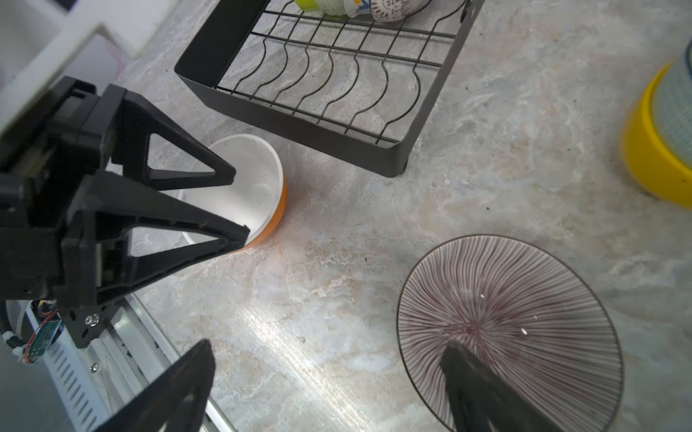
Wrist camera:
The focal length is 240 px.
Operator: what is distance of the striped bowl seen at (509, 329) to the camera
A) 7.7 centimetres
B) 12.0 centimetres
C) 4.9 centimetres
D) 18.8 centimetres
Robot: D)
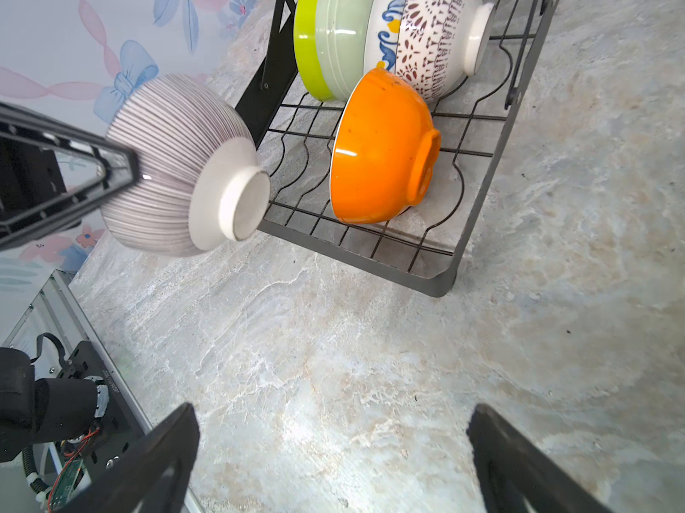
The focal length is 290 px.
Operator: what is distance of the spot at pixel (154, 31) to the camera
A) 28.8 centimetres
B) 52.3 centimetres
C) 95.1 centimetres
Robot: B)
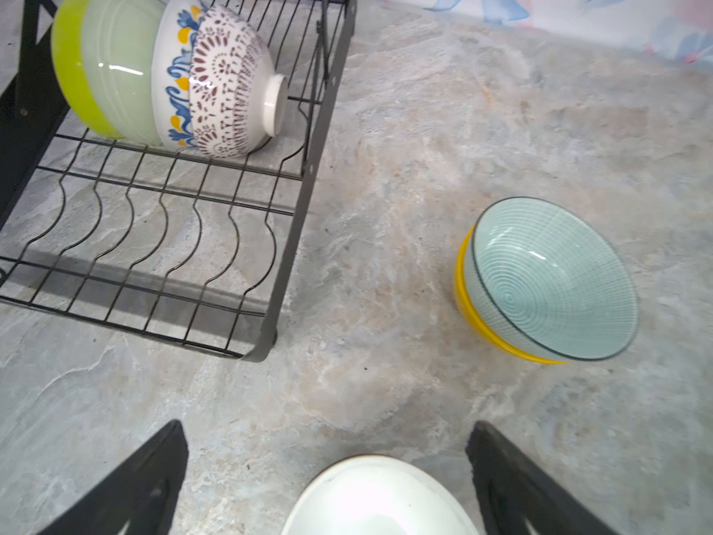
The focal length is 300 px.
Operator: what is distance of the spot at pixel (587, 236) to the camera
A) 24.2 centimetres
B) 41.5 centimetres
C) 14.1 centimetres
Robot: A)
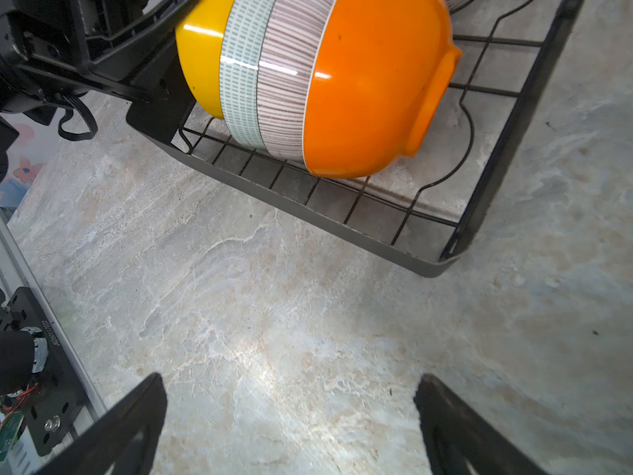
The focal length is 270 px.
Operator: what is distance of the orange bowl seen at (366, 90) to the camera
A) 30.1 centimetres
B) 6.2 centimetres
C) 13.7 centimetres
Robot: C)
